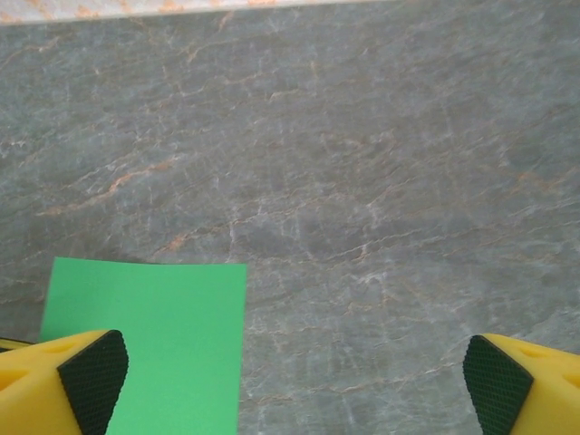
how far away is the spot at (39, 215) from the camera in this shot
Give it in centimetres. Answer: 41.6 cm
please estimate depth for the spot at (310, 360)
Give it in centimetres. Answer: 31.8 cm
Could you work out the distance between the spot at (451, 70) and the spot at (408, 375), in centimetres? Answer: 33.6 cm
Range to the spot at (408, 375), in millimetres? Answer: 303 mm
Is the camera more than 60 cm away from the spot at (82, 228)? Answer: nope
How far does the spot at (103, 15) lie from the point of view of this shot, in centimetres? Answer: 53.1 cm
